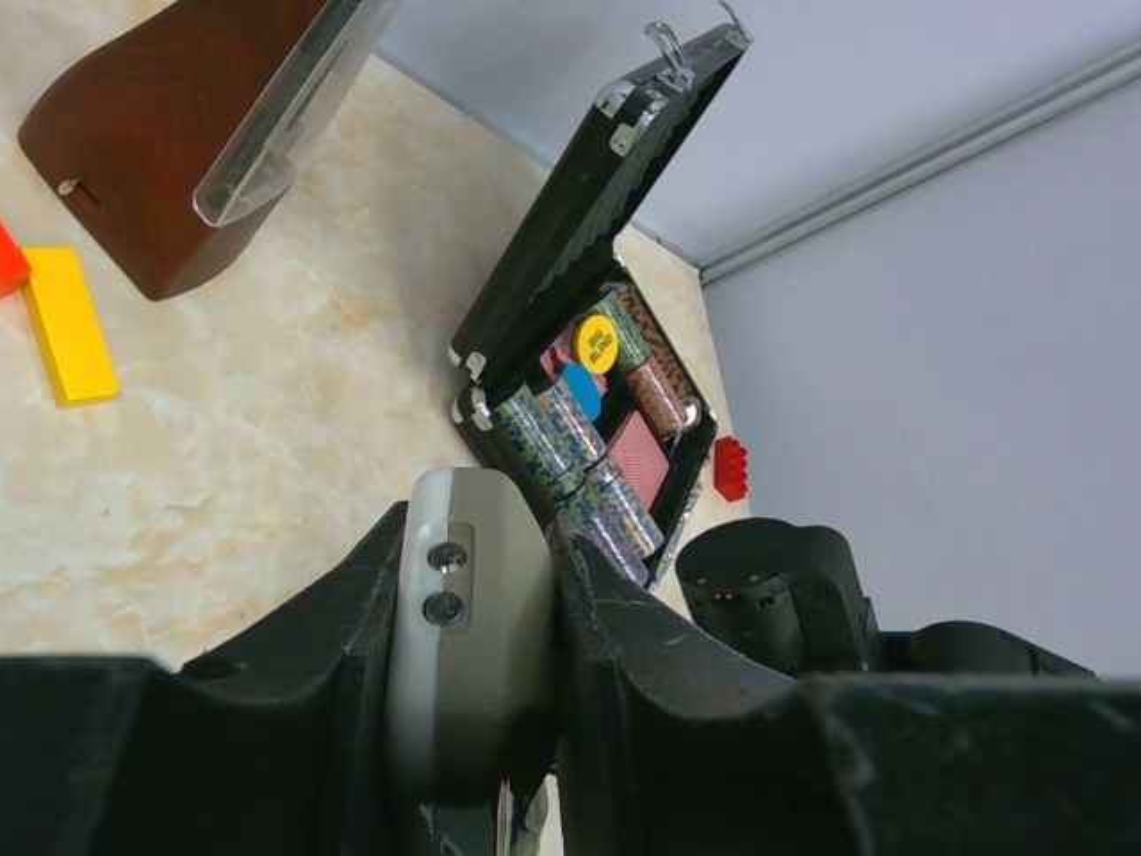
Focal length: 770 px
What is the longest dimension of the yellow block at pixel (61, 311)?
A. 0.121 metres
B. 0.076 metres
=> B
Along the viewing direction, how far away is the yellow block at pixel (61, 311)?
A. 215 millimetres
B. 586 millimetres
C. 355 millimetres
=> C
